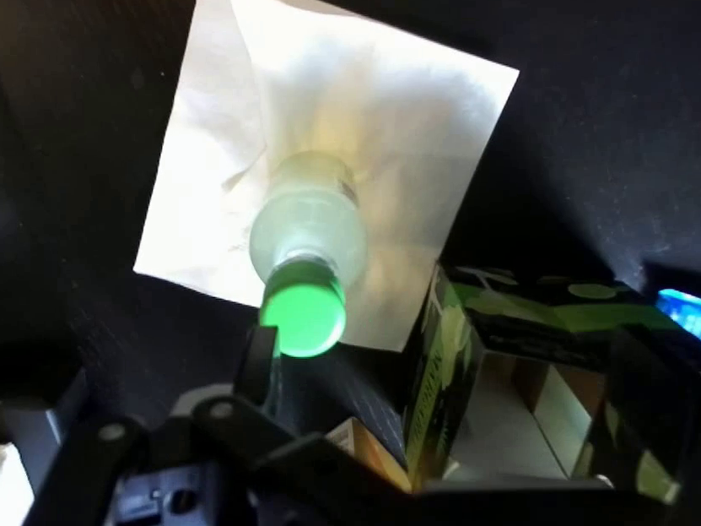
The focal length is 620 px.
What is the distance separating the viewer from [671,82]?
12.89 inches

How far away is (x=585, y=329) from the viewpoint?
0.29m

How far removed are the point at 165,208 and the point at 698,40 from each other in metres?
0.29

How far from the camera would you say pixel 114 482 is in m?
0.09

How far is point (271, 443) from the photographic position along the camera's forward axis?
101mm

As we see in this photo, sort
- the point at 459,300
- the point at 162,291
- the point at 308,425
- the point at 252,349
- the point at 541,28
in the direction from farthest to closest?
the point at 308,425 > the point at 162,291 > the point at 541,28 > the point at 459,300 > the point at 252,349

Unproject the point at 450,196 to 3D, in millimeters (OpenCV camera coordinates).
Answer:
(54, -36, 340)

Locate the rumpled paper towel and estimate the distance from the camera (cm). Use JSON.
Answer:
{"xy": [455, 128], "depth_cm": 32.7}

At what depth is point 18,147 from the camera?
322mm

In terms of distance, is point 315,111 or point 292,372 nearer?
point 315,111

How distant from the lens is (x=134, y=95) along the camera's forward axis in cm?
31.6

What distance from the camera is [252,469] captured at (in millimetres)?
95

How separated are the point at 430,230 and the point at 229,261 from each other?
0.11 m

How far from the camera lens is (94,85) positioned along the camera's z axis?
313mm

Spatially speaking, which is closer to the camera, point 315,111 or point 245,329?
point 315,111

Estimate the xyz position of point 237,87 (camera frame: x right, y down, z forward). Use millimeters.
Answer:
(-58, -89, 315)

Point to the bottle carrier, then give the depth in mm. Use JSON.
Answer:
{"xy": [572, 305], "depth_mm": 323}

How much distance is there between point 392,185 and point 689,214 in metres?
0.17

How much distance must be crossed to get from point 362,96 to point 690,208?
7.63 inches
